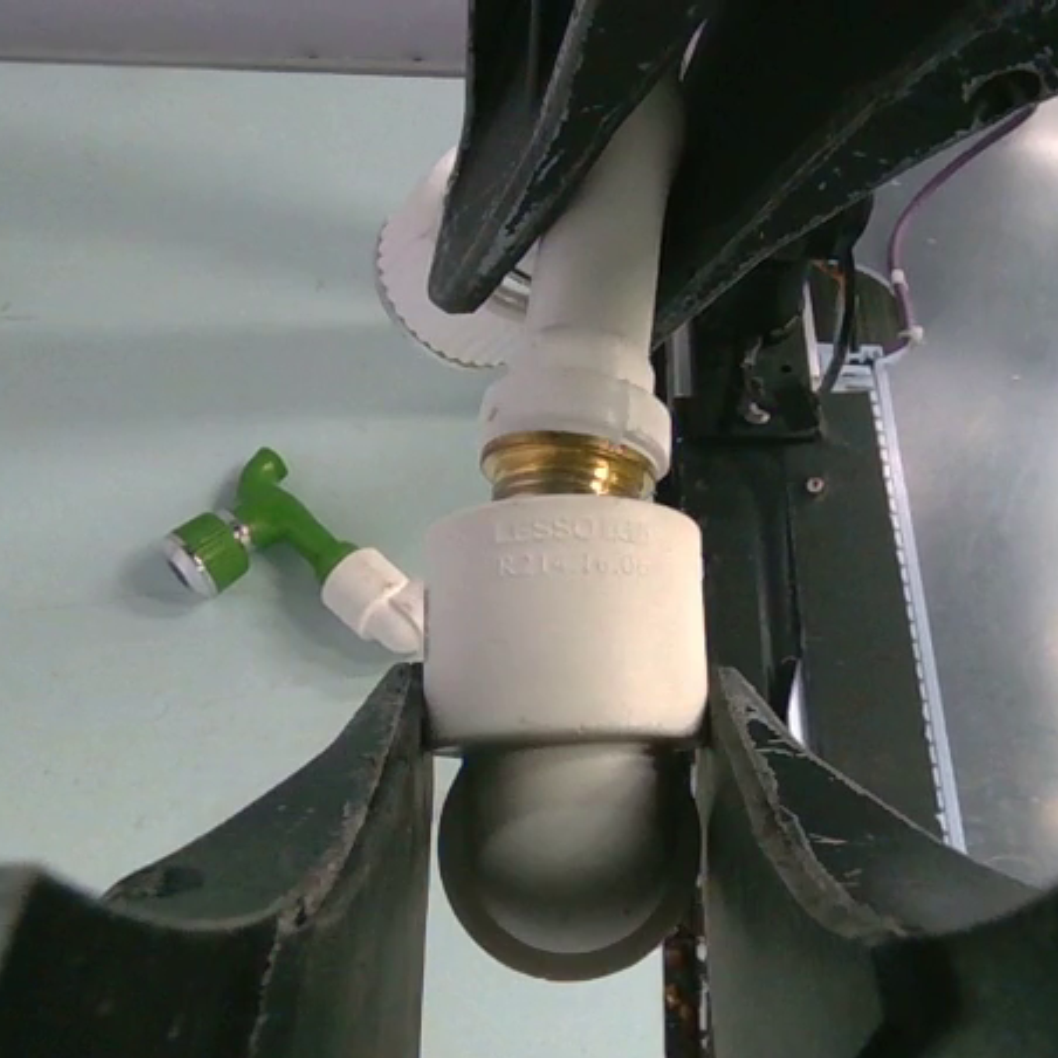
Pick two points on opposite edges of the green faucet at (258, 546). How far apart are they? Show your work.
Real size ≈ 6.8 cm
Edge pixels: (206, 596), (303, 504)
Apparent size = √((303 − 206)² + (596 − 504)²) = 134 px
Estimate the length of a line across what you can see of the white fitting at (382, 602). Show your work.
Real size ≈ 3.7 cm
Edge pixels: (357, 634), (405, 576)
Apparent size = √((405 − 357)² + (634 − 576)²) = 75 px
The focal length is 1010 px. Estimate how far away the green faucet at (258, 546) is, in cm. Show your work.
Depth = focal length × real size / apparent size = 1010 × 6.8 / 134 = 51.3 cm
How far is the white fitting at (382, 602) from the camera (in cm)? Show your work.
Depth = focal length × real size / apparent size = 1010 × 3.7 / 75 = 49.8 cm
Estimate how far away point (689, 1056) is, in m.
0.430
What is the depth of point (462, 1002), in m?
0.436
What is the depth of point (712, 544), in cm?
55.1
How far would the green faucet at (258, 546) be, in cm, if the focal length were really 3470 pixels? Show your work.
Depth = focal length × real size / apparent size = 3470 × 6.8 / 134 = 176.1 cm
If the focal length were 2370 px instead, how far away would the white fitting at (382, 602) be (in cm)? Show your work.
Depth = focal length × real size / apparent size = 2370 × 3.7 / 75 = 116.9 cm
